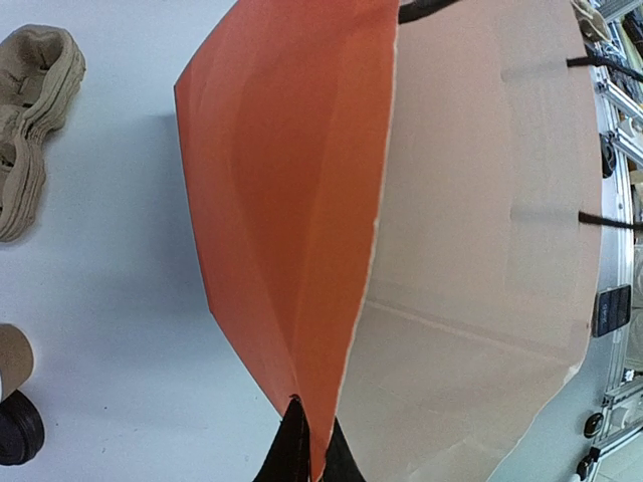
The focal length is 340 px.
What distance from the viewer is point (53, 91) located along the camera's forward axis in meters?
0.229

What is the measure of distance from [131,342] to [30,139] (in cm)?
22.3

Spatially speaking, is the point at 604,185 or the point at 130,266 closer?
the point at 130,266

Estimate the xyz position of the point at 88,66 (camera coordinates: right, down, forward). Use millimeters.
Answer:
(-259, -196, 306)

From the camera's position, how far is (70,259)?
290 millimetres

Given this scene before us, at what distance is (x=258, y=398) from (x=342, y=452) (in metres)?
0.293

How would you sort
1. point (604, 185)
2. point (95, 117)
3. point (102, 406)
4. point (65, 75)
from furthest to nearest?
1. point (604, 185)
2. point (95, 117)
3. point (102, 406)
4. point (65, 75)

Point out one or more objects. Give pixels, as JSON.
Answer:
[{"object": "orange bag wall", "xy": [292, 201]}]

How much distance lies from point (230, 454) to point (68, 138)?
1.263 feet

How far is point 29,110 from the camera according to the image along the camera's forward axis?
0.219 meters

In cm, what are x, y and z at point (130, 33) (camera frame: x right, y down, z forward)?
(-21.7, -24.1, 31.9)

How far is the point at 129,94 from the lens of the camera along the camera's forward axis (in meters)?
0.316

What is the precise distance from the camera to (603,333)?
0.428m

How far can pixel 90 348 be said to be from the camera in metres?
0.287

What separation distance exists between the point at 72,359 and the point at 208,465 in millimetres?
184

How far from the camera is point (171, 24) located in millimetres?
332

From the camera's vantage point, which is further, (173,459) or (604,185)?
(604,185)

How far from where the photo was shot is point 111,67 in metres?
0.312
